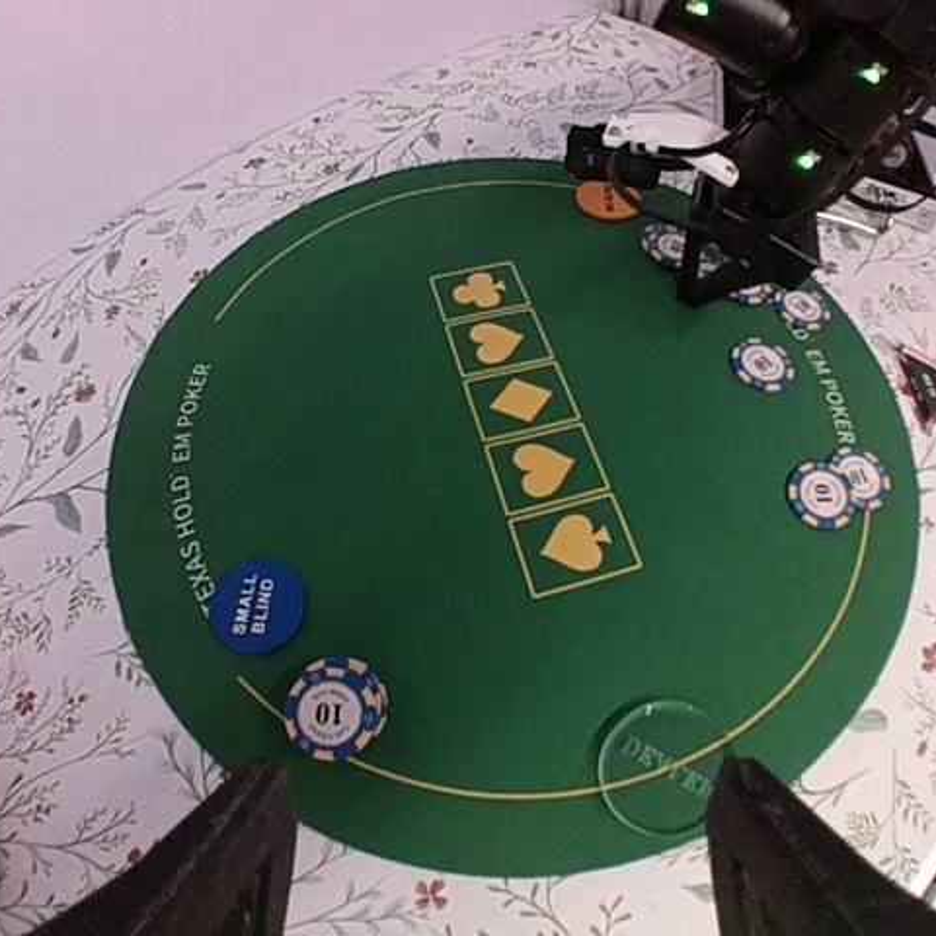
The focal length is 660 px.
Fingertips: closer than 40 centimetres to the blue button at (260, 595)?
yes
What lateral offset do the fingertips have to make up to be aligned with the chip at (819, 496) (centimetres)?
right by 17.4
After a 10 centimetres push forward along its pointing axis, is the end effector still shy of the chip at (819, 496)?
yes
